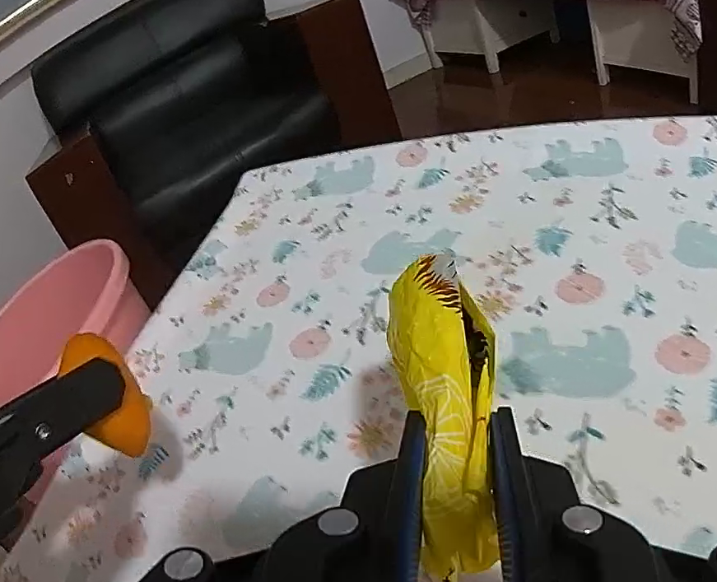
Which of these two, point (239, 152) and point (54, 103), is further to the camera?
point (54, 103)

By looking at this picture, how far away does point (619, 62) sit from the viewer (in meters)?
1.368

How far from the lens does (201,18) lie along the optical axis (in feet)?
4.622

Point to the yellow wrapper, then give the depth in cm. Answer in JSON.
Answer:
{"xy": [453, 424], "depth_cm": 11.0}

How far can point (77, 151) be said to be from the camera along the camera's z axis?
943mm

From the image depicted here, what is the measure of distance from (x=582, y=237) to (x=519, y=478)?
0.633ft

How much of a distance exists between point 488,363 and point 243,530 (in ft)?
0.443

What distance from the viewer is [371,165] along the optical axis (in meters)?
0.374

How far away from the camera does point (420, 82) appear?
205.0 centimetres

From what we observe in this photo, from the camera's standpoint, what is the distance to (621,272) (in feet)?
0.714

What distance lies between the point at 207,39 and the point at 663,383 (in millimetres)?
1641

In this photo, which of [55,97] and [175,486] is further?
[55,97]

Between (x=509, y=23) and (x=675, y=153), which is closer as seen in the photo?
(x=675, y=153)

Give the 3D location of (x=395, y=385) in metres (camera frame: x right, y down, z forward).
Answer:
(0.016, 0.042, 0.223)

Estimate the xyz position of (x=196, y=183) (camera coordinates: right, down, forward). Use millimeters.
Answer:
(-378, -242, 1106)

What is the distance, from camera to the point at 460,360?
0.121 metres

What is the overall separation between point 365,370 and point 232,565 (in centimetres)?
16.3

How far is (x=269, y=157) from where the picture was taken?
1167mm
